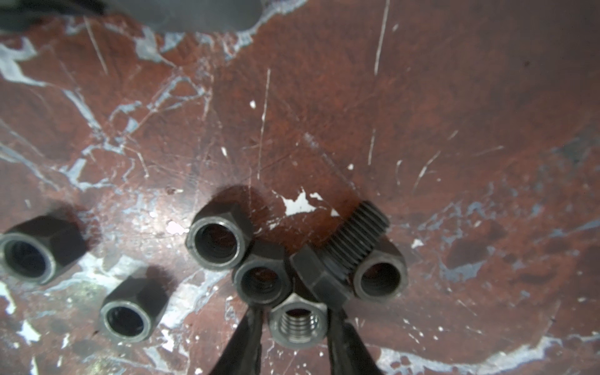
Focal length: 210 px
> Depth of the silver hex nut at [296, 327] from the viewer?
Around 0.088 m.
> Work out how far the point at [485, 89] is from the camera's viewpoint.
Around 0.071 m.
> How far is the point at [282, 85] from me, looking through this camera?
Around 0.071 m.
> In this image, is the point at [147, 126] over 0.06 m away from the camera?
Yep.
